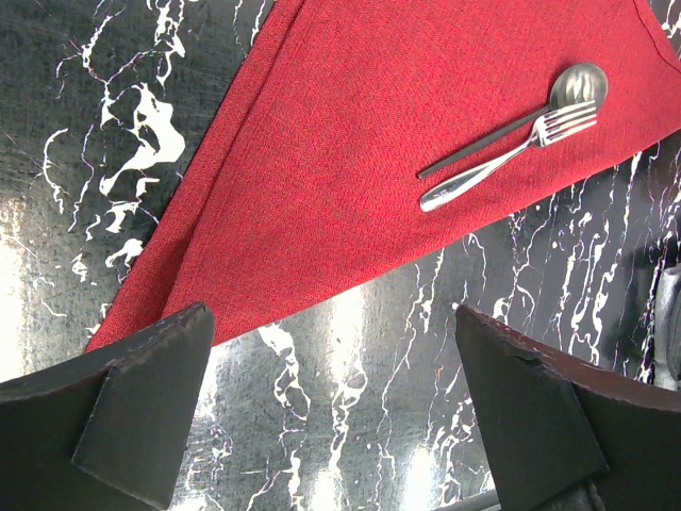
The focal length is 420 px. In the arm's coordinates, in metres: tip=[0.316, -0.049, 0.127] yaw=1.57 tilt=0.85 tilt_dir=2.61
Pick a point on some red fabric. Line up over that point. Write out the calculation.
Red fabric: at (294, 208)
Where the gripper would land: (244, 265)
Offset right in the picture ≈ 0.033 m
Offset up in the picture ≈ 0.033 m
Picture right, in the arm's axes = (cos(yaw), sin(yaw)) = (cos(1.57), sin(1.57)) = (0.001, 1.000)
Picture up, in the arm's axes = (-sin(yaw), cos(yaw)) = (-1.000, 0.001)
Move = offset right × picture right + offset up × picture up = 0.033 × (0.001, 1.000) + 0.033 × (-1.000, 0.001) = (-0.033, 0.033) m
New position = tip + move = (0.316, -0.049) + (-0.033, 0.033) = (0.283, -0.016) m
Length of the move = √((-0.033)² + 0.033²) = 0.047 m
Lined up to begin with (within 0.02 m)? 0.047 ≥ 0.02, so no
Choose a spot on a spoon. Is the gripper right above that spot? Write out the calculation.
Spoon: at (582, 82)
Where the gripper would land: (244, 265)
Offset right in the picture ≈ 0.288 m
Offset up in the picture ≈ 0.138 m
Picture right, in the arm's axes = (cos(yaw), sin(yaw)) = (cos(1.57), sin(1.57)) = (0.001, 1.000)
Picture up, in the arm's axes = (-sin(yaw), cos(yaw)) = (-1.000, 0.001)
Move = offset right × picture right + offset up × picture up = 0.288 × (0.001, 1.000) + 0.138 × (-1.000, 0.001) = (-0.138, 0.288) m
New position = tip + move = (0.316, -0.049) + (-0.138, 0.288) = (0.178, 0.239) m
Length of the move = √((-0.138)² + 0.288²) = 0.319 m
Lined up (within 0.02 m)? 0.319 ≥ 0.02, so no
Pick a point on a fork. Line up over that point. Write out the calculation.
Fork: at (566, 121)
Where the gripper would land: (244, 265)
Offset right in the picture ≈ 0.287 m
Offset up in the picture ≈ 0.108 m
Picture right, in the arm's axes = (cos(yaw), sin(yaw)) = (cos(1.57), sin(1.57)) = (0.001, 1.000)
Picture up, in the arm's axes = (-sin(yaw), cos(yaw)) = (-1.000, 0.001)
Move = offset right × picture right + offset up × picture up = 0.287 × (0.001, 1.000) + 0.108 × (-1.000, 0.001) = (-0.108, 0.287) m
New position = tip + move = (0.316, -0.049) + (-0.108, 0.287) = (0.208, 0.238) m
Length of the move = √((-0.108)² + 0.287²) = 0.307 m
Lined up to begin with (within 0.02 m)? 0.307 ≥ 0.02, so no
